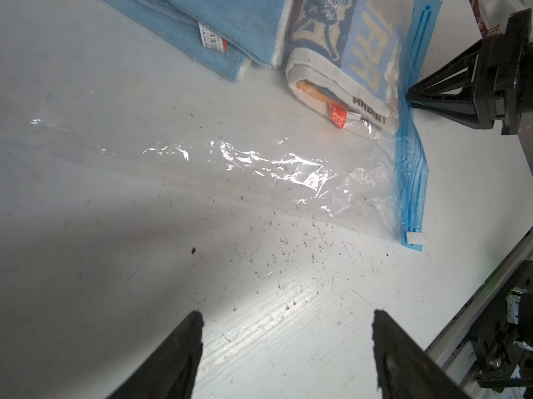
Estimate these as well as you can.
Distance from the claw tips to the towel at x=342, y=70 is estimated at 0.20 meters.
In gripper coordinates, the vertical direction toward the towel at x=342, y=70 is up.
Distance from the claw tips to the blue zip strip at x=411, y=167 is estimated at 0.23 meters.
